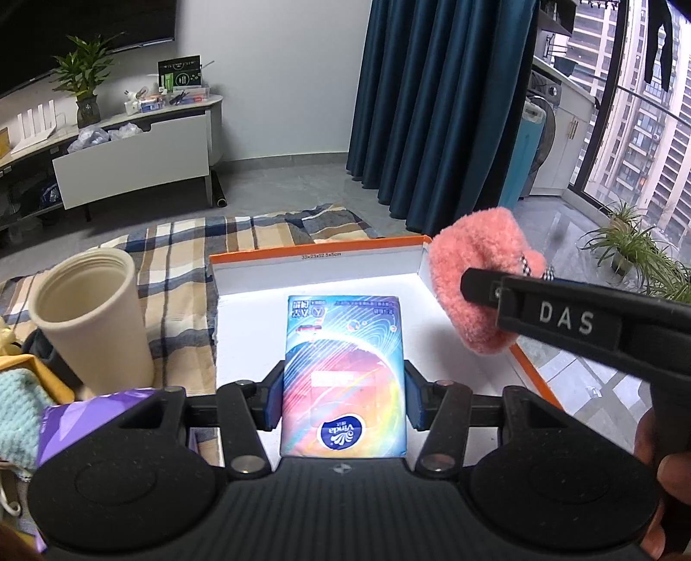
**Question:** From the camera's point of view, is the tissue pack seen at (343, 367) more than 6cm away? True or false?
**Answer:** true

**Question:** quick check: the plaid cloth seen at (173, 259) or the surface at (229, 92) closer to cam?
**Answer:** the plaid cloth seen at (173, 259)

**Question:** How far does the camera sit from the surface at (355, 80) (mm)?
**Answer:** 1385mm

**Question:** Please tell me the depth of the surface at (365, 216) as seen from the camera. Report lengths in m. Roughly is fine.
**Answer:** 1.29m

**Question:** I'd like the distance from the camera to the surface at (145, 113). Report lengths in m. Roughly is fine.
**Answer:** 0.84m

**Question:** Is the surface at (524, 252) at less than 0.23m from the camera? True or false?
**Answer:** true

